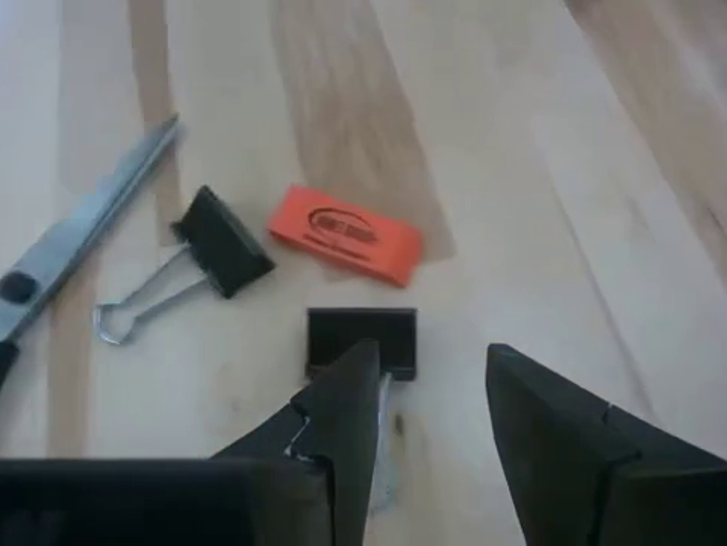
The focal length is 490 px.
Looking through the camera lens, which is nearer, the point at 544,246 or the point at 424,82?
the point at 544,246

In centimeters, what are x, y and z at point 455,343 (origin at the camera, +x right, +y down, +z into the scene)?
(2.9, 2.2, 15.5)

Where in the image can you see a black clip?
[361,342]

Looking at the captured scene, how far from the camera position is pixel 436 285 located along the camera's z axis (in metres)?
0.16

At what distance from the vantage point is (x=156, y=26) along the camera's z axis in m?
0.21

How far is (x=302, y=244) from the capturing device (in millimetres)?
164

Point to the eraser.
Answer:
[347, 234]

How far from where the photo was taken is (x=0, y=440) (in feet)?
0.48

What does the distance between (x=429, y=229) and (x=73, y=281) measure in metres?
0.12

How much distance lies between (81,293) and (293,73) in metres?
0.12

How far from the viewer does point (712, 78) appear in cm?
20.1

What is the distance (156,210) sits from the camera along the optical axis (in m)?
0.18

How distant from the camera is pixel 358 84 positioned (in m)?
0.20

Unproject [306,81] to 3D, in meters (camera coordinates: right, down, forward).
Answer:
(-0.023, -0.078, 0.200)

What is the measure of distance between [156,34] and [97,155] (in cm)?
6.4

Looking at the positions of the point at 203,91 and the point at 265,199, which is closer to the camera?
the point at 265,199

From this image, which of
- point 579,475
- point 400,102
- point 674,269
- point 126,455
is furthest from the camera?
point 400,102

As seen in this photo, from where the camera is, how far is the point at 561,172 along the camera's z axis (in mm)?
182

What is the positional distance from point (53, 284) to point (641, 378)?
7.42 inches
